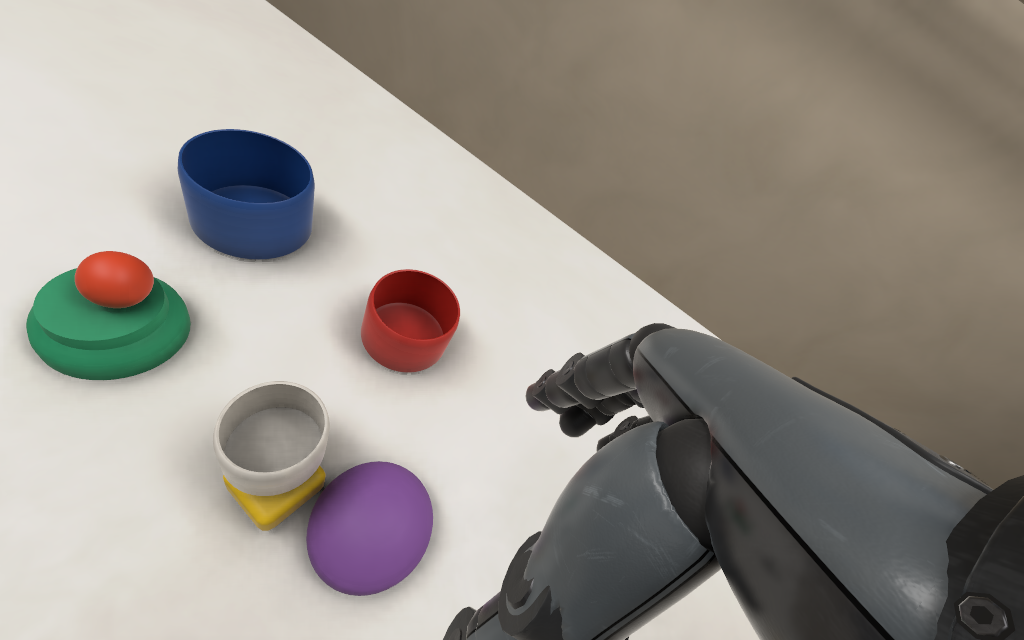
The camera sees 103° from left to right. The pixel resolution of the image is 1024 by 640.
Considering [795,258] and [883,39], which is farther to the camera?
[795,258]

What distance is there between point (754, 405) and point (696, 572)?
0.033 meters

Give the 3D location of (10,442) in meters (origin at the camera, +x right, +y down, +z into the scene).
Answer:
(-0.355, 0.087, 0.290)

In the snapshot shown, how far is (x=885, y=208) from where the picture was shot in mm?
1346

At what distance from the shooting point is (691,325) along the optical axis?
721 millimetres

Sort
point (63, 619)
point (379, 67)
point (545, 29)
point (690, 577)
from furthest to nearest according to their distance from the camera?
point (379, 67) > point (545, 29) > point (63, 619) > point (690, 577)

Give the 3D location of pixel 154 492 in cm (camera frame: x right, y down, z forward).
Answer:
(-26.7, 12.9, 30.7)

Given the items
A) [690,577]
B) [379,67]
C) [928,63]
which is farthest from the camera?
[379,67]

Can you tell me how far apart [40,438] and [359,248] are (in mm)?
319

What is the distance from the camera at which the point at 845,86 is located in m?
1.224

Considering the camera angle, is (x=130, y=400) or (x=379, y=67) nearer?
(x=130, y=400)

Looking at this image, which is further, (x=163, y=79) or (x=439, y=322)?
(x=163, y=79)

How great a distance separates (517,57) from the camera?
1.594 metres

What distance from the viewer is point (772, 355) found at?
1.823 meters

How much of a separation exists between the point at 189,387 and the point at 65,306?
0.102 meters

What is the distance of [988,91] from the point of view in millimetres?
1103

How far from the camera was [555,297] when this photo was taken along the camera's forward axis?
61.6 cm

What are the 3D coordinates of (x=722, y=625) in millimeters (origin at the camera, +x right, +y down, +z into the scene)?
(220, 320, 429)

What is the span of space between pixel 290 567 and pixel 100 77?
0.623 meters

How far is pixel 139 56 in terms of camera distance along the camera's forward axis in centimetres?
55.1

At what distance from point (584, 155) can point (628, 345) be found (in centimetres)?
171.9

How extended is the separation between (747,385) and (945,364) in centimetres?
214.3

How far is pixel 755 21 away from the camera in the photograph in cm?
123.1
